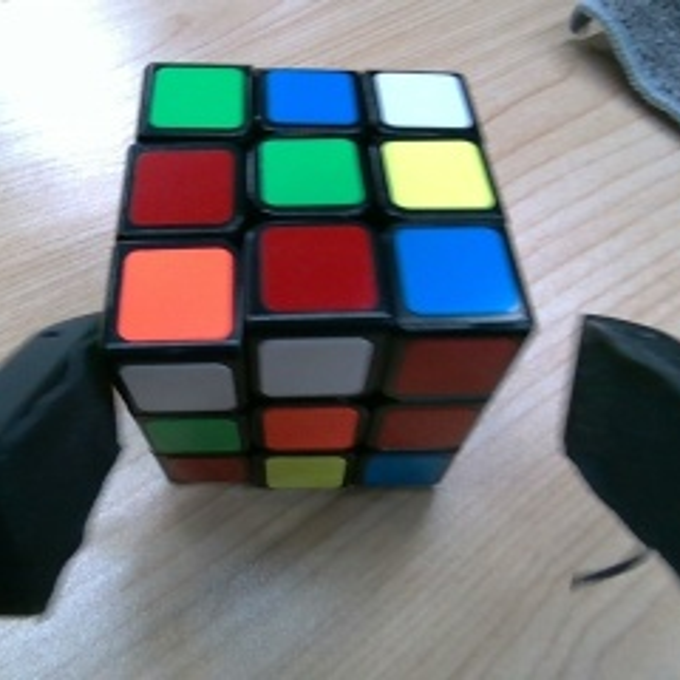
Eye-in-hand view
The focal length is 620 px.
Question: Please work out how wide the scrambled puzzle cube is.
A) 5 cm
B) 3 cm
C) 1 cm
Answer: A) 5 cm

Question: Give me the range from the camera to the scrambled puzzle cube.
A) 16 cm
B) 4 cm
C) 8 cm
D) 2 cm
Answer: C) 8 cm

